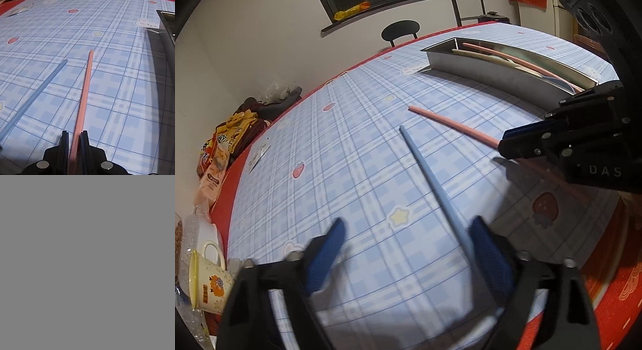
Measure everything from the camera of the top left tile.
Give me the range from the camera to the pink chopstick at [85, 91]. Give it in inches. 6.6 in.
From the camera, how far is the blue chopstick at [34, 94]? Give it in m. 0.176 m.
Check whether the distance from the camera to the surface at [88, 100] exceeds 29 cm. No.
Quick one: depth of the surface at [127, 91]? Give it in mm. 164 mm.
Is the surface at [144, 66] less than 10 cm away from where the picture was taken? No.
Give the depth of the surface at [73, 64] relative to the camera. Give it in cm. 20.4 cm.
